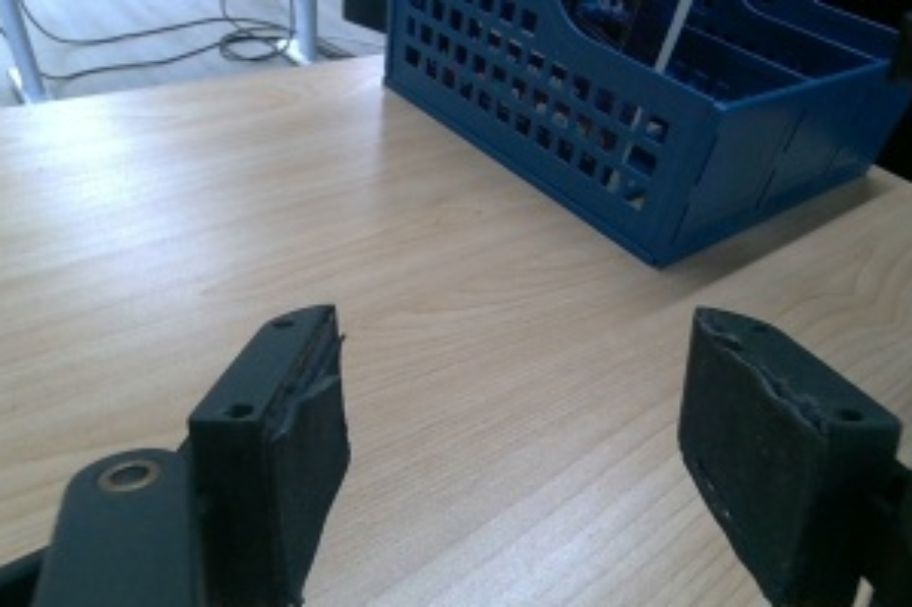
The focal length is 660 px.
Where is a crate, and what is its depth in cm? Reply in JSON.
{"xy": [675, 160], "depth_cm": 31.9}
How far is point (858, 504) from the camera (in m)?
0.076
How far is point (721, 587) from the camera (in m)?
0.219
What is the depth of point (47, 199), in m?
0.318
